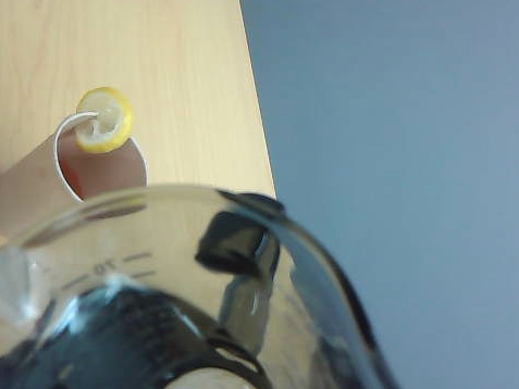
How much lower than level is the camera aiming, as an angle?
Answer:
29 degrees
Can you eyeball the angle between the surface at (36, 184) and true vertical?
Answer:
8 degrees
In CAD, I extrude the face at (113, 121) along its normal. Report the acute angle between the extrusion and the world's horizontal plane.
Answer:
37 degrees
